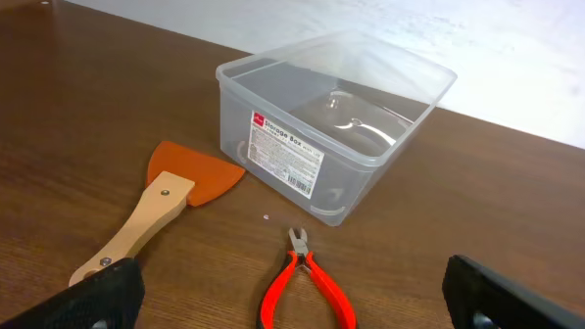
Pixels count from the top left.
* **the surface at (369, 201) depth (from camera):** 0.361 m.
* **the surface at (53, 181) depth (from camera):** 0.291 m.
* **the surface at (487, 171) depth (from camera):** 0.466 m.
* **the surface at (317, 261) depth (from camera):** 0.286 m.
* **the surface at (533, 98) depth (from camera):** 0.570 m.
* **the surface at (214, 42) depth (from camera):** 0.607 m.
